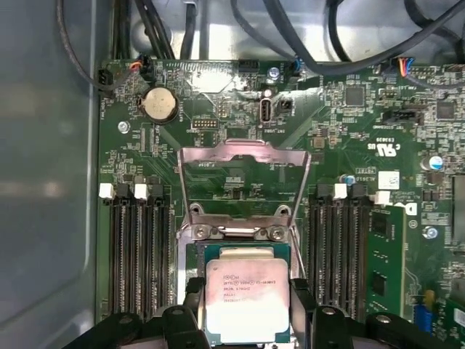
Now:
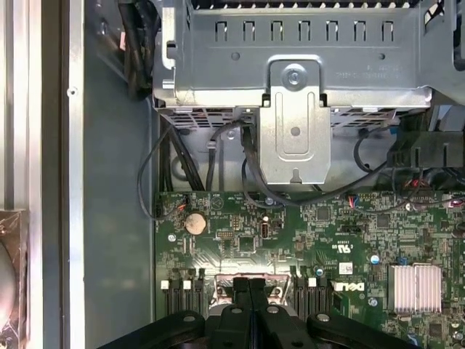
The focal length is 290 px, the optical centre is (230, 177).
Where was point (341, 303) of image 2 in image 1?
[389, 221]
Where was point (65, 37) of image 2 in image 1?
out of view
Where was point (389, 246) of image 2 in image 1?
[456, 147]
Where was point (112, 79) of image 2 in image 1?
out of view
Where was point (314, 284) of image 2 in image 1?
[343, 194]
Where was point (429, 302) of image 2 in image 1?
out of view
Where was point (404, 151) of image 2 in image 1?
out of view
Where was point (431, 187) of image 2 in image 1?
out of view
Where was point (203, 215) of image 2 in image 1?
[173, 93]
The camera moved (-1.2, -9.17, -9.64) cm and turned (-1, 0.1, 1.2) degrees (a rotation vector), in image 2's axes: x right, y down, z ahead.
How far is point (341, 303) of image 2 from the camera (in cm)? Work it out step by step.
Same point in image 1: (389, 221)
Lens distortion: small
Without the rotation = (389, 221) rotated by (1, -0.1, -1.2) degrees = (389, 212)
Parallax in y = 212 − 303 = -91 px
Pixels from centre = 212 − 177 = 35 px
Depth = (focal length × move down − pixels from centre × move ahead) ÷ parallax = (290 × (-9.17) − 35 × (-9.64)) ÷ (-91) = (-2659.3 − (-337.4)) ÷ (-91) = -2321.9 ÷ (-91) = 25.5 cm
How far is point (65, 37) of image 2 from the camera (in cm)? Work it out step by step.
Same point in image 1: out of view, so can't triangulate
Depth ≈ 12.9 cm
